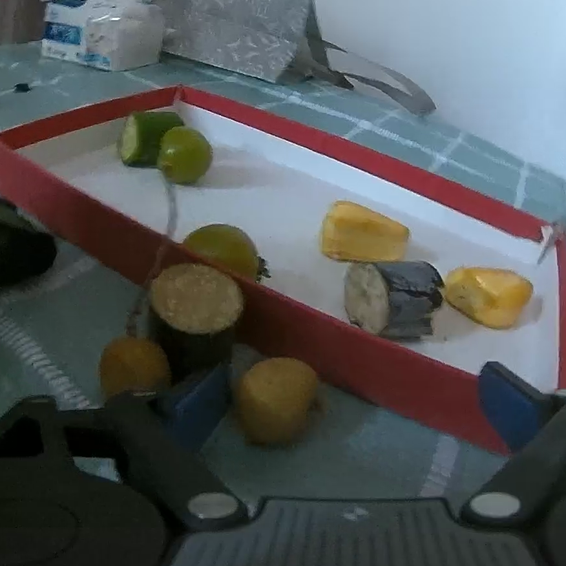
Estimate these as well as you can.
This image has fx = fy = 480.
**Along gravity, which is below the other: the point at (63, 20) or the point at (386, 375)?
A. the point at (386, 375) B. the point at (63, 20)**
A

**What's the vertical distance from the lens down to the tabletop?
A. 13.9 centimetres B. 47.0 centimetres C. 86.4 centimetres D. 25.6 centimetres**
A

